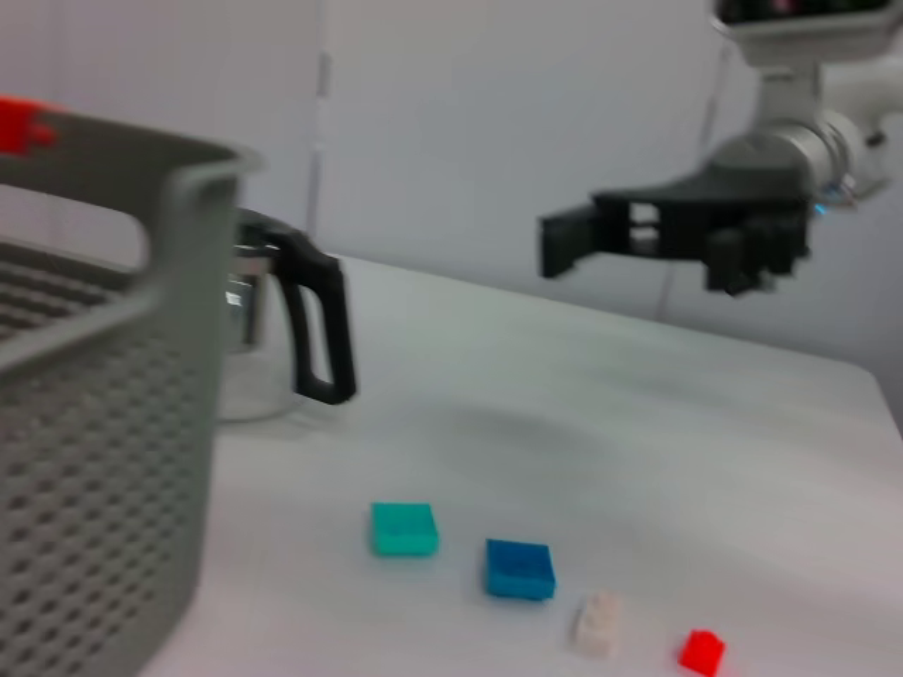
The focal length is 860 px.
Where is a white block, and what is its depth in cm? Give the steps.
Position in the image: (600, 617)
Edges: (577, 622), (618, 625)
Size in the image = sqrt((618 - 577)^2 + (625 - 622)^2) = 41 px
Physical size: about 1.8 cm
Depth = focal length * physical size / size in the image = 860 * 1.8 / 41 = 37.8 cm
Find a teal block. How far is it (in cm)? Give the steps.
Position in the image: (405, 532)
Edges: (373, 530), (436, 530)
Size in the image = 436 - 373 = 63 px
Physical size: about 3.2 cm
Depth = focal length * physical size / size in the image = 860 * 3.2 / 63 = 43.7 cm
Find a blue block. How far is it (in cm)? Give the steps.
Position in the image: (518, 567)
Edges: (486, 566), (553, 574)
Size in the image = sqrt((553 - 486)^2 + (574 - 566)^2) = 67 px
Physical size: about 3.2 cm
Depth = focal length * physical size / size in the image = 860 * 3.2 / 67 = 41.1 cm
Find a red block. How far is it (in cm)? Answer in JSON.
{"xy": [700, 656], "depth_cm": 37.5}
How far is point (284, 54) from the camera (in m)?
0.826
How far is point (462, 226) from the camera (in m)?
0.915
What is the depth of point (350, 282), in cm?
86.3
